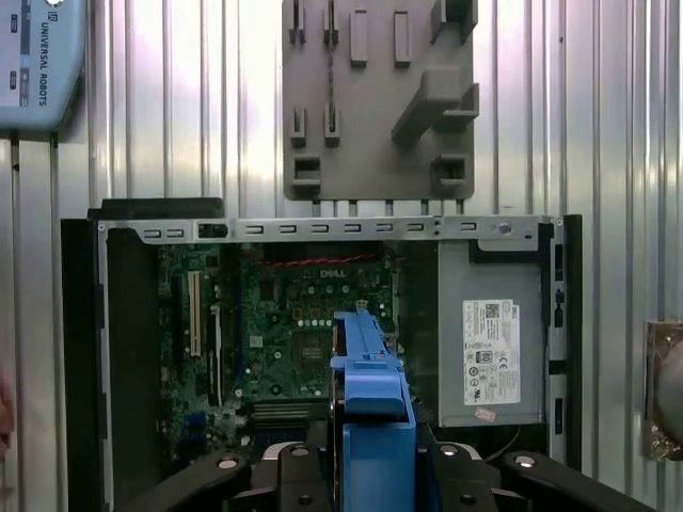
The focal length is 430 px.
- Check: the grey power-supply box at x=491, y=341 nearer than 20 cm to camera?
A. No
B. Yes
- A
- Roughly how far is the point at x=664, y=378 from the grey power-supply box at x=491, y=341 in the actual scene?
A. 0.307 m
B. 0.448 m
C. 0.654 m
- A
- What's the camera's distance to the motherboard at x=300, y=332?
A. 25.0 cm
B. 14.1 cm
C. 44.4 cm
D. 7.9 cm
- C
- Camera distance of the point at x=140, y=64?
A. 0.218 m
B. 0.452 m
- B
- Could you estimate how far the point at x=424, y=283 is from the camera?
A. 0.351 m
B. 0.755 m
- A
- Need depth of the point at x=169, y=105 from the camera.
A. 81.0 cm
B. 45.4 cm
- B
